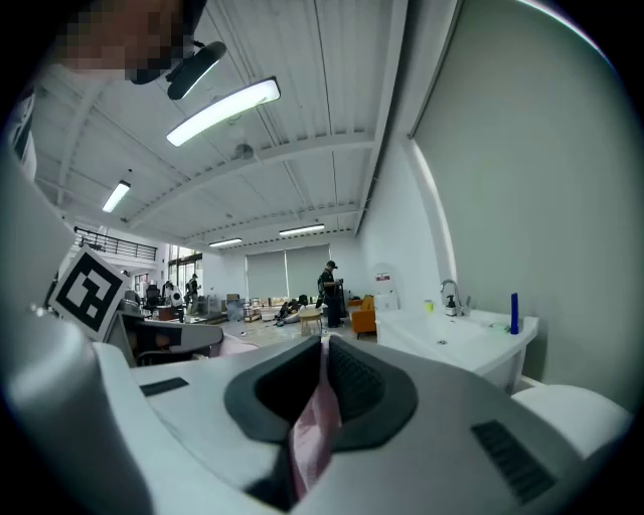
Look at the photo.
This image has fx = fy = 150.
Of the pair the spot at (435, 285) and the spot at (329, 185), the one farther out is the spot at (329, 185).
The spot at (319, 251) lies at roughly 5.3 m from the camera.
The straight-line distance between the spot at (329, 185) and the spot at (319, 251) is 2.8 m.
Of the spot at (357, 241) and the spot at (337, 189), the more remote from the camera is the spot at (357, 241).
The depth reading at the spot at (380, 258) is 2.9 m.
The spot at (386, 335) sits 1.1 m from the camera.
